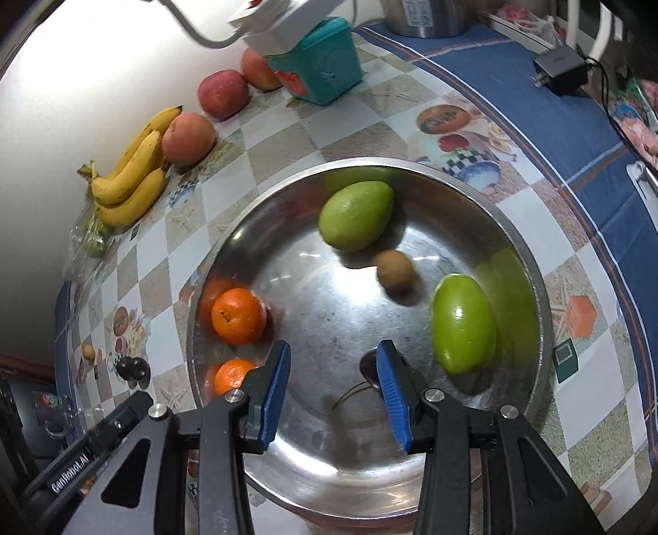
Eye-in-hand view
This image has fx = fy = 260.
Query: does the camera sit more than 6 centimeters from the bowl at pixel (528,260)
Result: yes
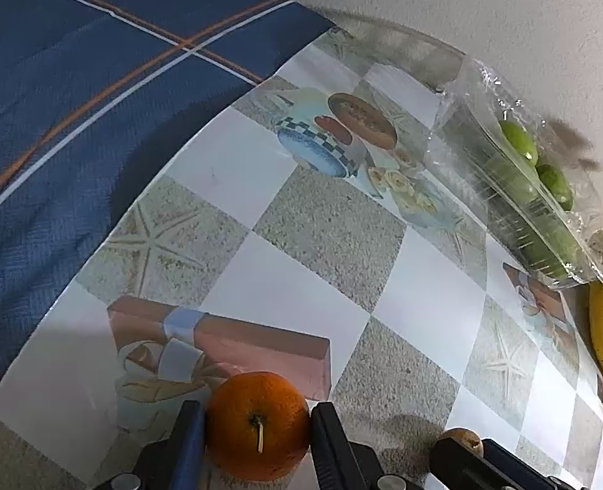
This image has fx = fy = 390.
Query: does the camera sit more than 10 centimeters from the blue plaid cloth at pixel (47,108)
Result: yes
